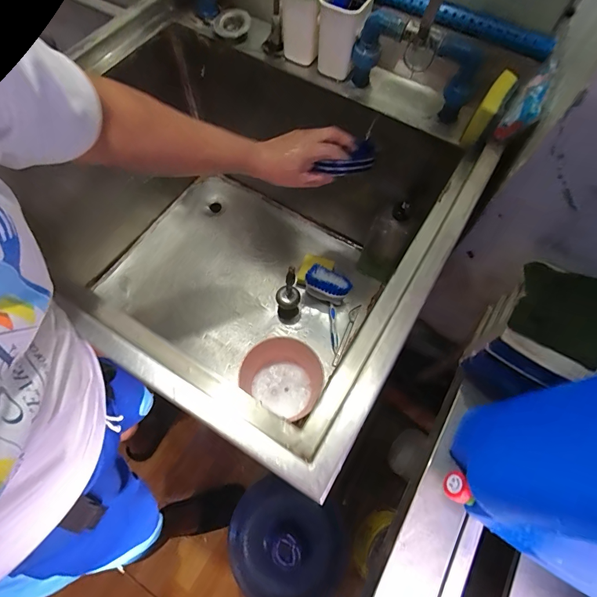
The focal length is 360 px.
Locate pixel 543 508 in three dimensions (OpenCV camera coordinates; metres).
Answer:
(0.255, 0.219, 0.380)

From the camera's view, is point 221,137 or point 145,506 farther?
point 145,506

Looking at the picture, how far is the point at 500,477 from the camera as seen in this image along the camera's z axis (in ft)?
1.52

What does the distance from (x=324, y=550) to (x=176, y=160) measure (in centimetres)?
80.4

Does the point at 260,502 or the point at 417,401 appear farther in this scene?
the point at 417,401

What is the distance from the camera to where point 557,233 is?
0.57m

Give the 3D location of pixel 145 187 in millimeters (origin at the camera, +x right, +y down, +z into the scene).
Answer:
(-388, -281, 907)

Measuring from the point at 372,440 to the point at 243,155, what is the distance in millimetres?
1166

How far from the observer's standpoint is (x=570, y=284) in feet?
1.89

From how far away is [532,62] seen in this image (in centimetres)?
61.7

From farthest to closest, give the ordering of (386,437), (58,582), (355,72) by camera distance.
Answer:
(386,437), (355,72), (58,582)

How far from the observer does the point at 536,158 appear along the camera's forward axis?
1.585 feet

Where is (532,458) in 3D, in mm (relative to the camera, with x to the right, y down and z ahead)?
(269, 184, 421)

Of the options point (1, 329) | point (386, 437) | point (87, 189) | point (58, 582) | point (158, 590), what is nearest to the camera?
point (1, 329)

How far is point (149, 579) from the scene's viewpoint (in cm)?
107.6

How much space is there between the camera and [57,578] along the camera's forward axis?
0.49 m

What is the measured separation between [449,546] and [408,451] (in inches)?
24.19

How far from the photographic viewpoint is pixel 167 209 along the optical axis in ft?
3.38

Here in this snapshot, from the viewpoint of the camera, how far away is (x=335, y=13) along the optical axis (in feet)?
1.86

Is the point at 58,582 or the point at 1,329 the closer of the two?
the point at 1,329

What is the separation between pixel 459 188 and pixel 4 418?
0.66m

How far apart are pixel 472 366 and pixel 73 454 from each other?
599 millimetres

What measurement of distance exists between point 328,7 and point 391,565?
866 millimetres
